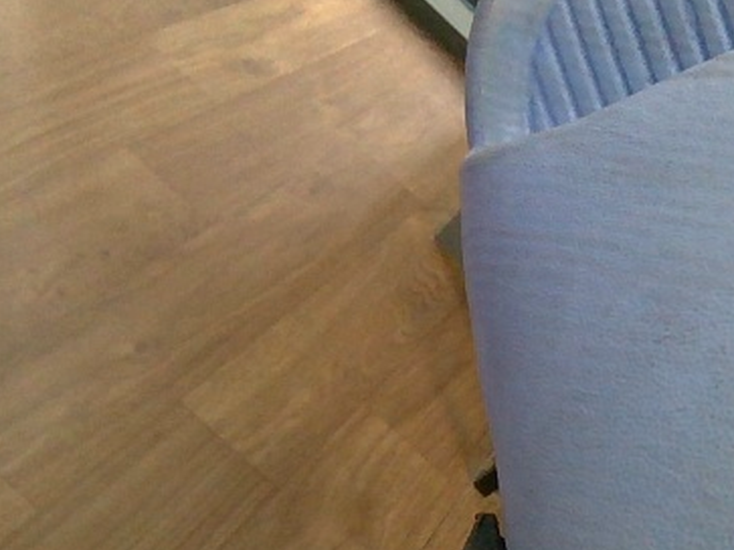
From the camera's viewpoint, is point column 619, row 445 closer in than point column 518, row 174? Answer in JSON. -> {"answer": true}
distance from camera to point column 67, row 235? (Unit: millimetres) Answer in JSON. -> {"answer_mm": 745}
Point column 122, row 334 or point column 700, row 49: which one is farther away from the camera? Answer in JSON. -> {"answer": "point column 122, row 334"}
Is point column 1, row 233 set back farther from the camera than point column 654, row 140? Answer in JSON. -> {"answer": true}
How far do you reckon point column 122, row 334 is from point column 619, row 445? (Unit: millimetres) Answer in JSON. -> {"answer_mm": 669}
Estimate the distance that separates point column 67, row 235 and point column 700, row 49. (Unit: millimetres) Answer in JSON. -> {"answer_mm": 694}
